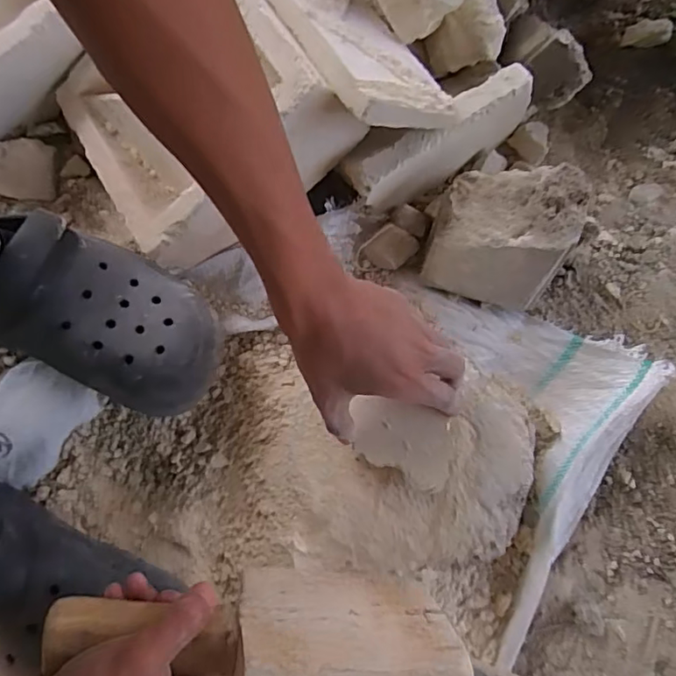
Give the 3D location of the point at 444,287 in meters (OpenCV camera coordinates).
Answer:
(0.096, -0.045, 0.497)

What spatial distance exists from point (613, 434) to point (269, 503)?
29.2cm

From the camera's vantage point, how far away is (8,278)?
0.398 m

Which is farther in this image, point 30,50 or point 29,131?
point 29,131

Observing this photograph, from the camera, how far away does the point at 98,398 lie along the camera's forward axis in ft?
1.622

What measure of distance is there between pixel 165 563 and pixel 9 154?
39.8 cm

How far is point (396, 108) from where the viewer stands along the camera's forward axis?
0.401m

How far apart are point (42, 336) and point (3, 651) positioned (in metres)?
0.226

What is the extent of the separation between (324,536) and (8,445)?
28.4cm

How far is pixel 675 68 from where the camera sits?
1.835 ft

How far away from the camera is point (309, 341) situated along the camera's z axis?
344 mm

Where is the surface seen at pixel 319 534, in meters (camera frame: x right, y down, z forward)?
(-0.015, 0.159, 0.445)

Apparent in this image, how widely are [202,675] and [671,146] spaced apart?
61.3 centimetres

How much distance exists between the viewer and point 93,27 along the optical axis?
0.749 ft

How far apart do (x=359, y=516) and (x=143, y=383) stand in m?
0.199

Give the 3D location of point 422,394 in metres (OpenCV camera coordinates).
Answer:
(0.057, 0.038, 0.374)

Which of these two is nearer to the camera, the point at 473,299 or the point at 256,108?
the point at 256,108

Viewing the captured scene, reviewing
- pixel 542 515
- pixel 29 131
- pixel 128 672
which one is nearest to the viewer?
pixel 128 672

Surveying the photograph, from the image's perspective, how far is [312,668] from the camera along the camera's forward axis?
31.4 cm

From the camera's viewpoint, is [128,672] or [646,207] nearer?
[128,672]

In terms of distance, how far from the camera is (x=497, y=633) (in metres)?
0.464

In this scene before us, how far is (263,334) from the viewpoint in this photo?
0.505 metres

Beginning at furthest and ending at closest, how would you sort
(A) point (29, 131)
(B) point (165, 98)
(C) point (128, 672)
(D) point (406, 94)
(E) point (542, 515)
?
(A) point (29, 131)
(E) point (542, 515)
(D) point (406, 94)
(C) point (128, 672)
(B) point (165, 98)
